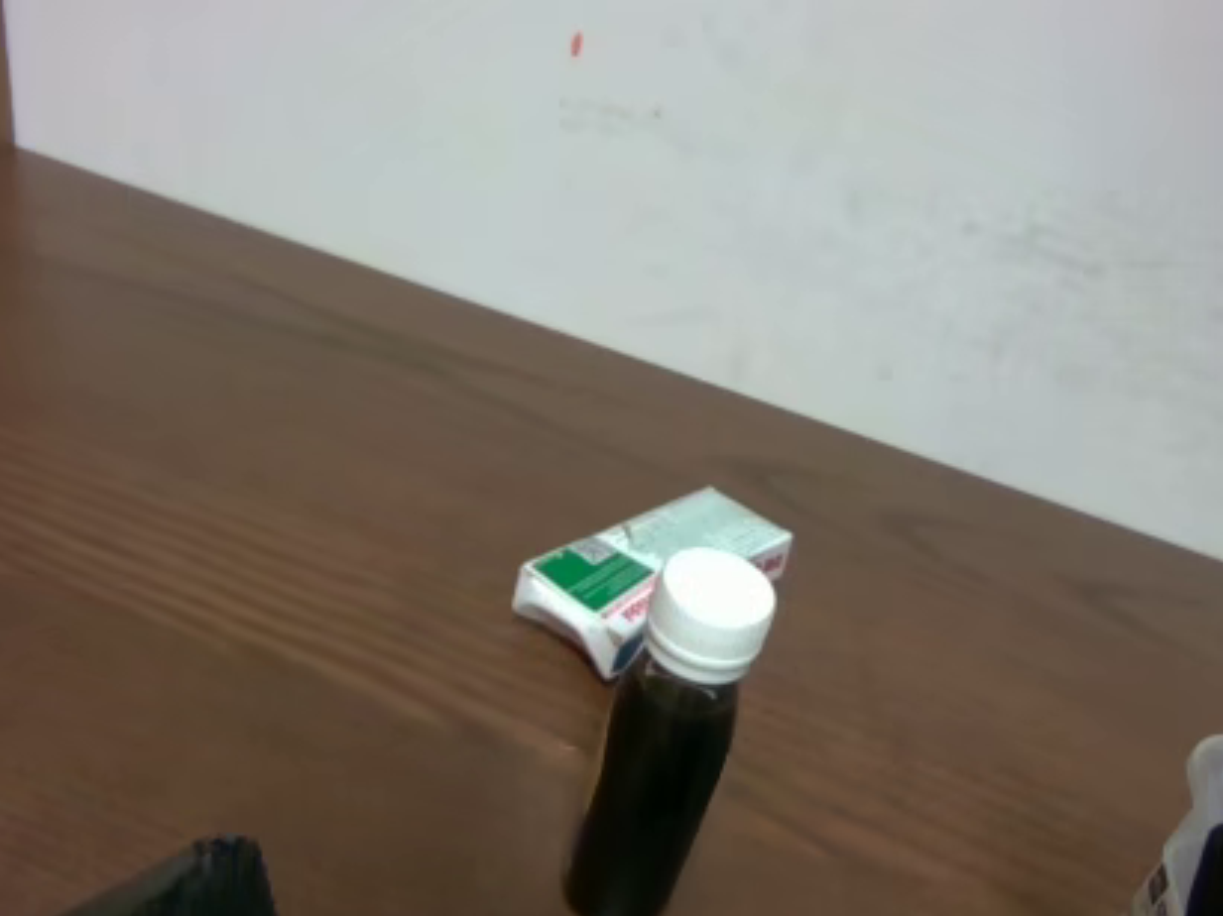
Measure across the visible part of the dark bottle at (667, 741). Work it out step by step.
Actual span ≈ 3.1 cm
Edges: (609, 723), (723, 760)
Span in the image = √((723 − 609)² + (760 − 723)²) = 120 px
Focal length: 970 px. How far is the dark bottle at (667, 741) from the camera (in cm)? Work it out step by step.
Depth = focal length × actual span ÷ span in the image = 970 × 3.1 ÷ 120 = 25.1 cm
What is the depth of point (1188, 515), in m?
0.605
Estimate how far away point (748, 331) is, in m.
0.601
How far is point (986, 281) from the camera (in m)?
0.559
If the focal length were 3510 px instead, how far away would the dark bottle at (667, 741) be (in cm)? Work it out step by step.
Depth = focal length × actual span ÷ span in the image = 3510 × 3.1 ÷ 120 = 90.7 cm
